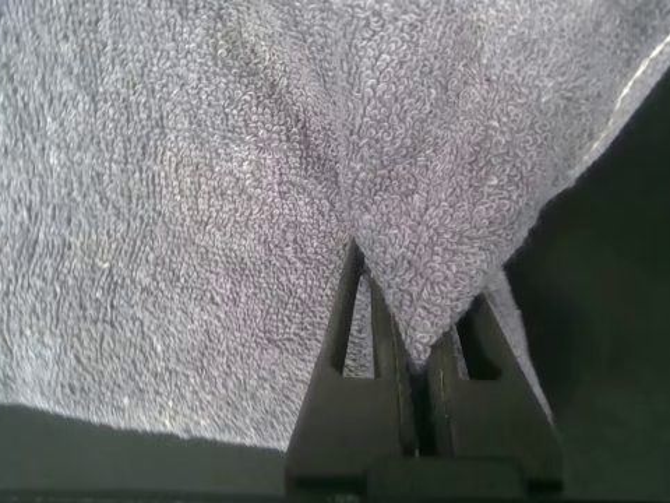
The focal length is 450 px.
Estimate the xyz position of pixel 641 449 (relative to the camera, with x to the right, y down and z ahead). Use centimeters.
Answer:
(9.7, 6.2, 13.5)

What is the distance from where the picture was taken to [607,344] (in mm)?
129

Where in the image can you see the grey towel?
(130,182)

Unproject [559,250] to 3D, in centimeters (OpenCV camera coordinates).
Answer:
(6.4, 0.0, 12.5)

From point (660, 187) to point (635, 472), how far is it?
9.1 centimetres

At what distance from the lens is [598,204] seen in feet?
0.397

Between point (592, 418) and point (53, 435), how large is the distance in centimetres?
18.2

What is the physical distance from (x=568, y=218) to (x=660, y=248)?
0.027 meters

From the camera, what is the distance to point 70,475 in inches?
6.47

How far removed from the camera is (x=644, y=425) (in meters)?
0.133

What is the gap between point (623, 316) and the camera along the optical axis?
0.415ft

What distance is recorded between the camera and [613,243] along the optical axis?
122 millimetres

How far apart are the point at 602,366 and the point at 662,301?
26mm

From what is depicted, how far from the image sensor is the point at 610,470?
13.8 centimetres

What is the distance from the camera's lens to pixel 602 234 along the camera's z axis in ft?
0.401
